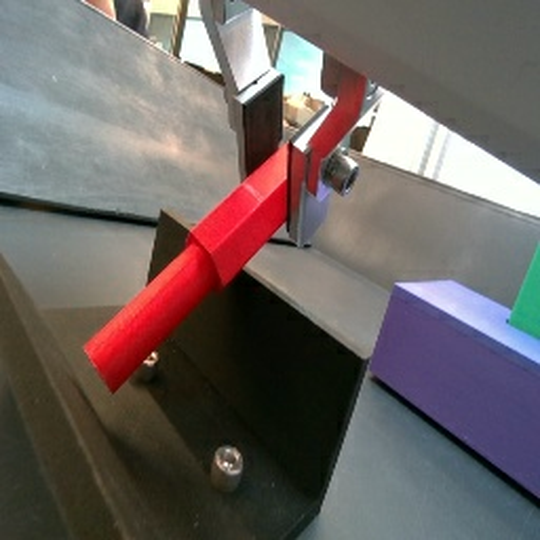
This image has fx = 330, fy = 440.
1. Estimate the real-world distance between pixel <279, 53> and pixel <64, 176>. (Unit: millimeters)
3438 millimetres
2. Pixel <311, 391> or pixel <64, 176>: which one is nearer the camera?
Pixel <311, 391>
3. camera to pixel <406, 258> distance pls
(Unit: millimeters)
505 millimetres
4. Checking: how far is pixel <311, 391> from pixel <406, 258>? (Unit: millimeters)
442 millimetres
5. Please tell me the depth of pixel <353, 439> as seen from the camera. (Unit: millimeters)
163 millimetres
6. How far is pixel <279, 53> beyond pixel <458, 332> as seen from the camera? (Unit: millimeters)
3121 millimetres
